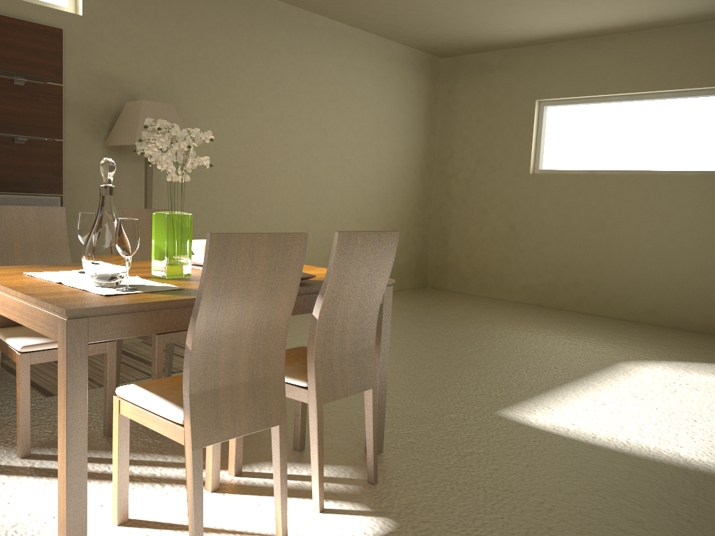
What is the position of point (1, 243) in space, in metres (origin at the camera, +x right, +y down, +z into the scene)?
(-1.61, -0.11, 2.80)

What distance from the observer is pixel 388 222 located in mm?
7587

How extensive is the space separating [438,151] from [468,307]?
7.60 ft

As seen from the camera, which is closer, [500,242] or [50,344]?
[50,344]

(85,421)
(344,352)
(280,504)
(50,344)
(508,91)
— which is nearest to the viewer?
(85,421)

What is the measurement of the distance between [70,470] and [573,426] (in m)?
2.48

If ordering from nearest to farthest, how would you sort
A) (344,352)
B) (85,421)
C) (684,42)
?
(85,421) → (344,352) → (684,42)

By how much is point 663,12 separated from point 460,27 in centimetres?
194

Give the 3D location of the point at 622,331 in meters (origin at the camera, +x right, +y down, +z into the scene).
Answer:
(2.56, 0.61, 5.98)

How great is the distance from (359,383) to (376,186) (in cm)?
517

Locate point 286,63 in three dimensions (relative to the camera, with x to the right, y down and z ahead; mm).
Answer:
(-704, -2035, 6150)

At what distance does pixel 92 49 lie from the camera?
4.75 metres

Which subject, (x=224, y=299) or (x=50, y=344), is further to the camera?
(x=50, y=344)

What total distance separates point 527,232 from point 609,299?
1.20 metres

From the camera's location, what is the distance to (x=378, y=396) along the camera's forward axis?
2726 mm

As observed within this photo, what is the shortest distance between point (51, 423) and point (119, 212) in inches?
43.0

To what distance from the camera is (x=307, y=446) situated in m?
2.82

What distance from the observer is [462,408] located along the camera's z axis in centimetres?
346

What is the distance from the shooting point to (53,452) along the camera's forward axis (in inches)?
103

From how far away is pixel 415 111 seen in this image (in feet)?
25.4

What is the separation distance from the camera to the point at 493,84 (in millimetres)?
7520

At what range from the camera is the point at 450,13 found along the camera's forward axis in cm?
610

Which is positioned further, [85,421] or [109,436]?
[109,436]
